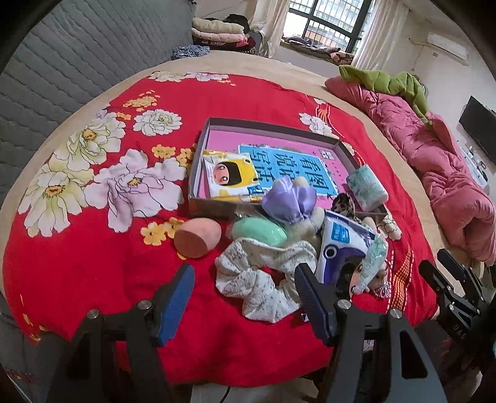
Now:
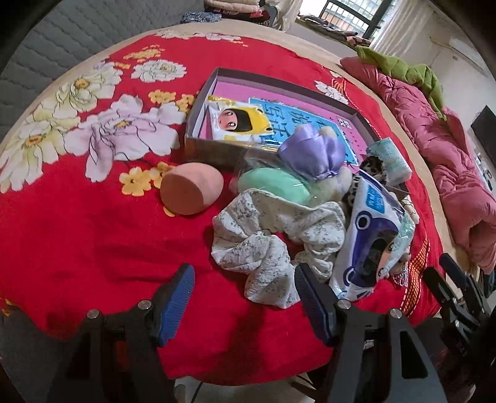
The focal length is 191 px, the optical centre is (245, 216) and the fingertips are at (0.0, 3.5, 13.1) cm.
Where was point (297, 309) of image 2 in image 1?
[286, 322]
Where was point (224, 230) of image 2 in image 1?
[223, 268]
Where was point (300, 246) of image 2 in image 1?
[283, 275]
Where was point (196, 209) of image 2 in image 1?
[202, 253]
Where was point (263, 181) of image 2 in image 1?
[249, 230]
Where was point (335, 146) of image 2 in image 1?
[307, 193]
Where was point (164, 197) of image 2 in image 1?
[177, 246]
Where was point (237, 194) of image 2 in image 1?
[231, 241]
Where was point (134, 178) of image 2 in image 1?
[152, 231]
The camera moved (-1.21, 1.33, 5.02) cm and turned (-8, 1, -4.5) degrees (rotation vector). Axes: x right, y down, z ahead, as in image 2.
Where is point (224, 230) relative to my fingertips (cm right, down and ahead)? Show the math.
Same point in image 1: (223, 268)
Lens distortion: small
Corrected for the turn = (223, 268) rotated by (8, -1, 4.5) degrees = (217, 238)
Parallax in y = 238 - 230 = 8 px, too small to triangulate
Depth ≈ 12.8 cm
Right of the camera = (x - centre x) × depth / focal length = (224 - 245) × 12.8 / 191 = -1.4 cm
Down from the camera = (y - centre y) × depth / focal length = (230 - 216) × 12.8 / 191 = 0.9 cm
Offset = (right, down, depth) - fingertips = (-1.4, 0.9, 12.8) - (0.0, 3.5, 13.1) = (-1.4, -2.6, -0.3) cm
Between the fingers? no
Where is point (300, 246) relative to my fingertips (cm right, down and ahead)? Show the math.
Same point in image 1: (283, 275)
Lens distortion: small
Corrected for the turn = (283, 275) rotated by (8, -1, 4.5) degrees = (275, 249)
Parallax in x = 275 - 300 = -25 px
Pixels from centre = 275 - 245 = 30 px
Depth = (focal length × move right - pixels from centre × move ahead) / parallax = (191 × (-1.21) - 30 × 5.02) / (-25) = (-231.11 - 150.6) / (-25) = -381.71 / (-25) = 15.3 cm
Right of the camera ≈ 4.6 cm
Down from the camera ≈ 2.5 cm
Offset = (right, down, depth) - fingertips = (4.6, 2.5, 15.3) - (0.0, 3.5, 13.1) = (4.6, -1.0, 2.2) cm
Between the fingers? no
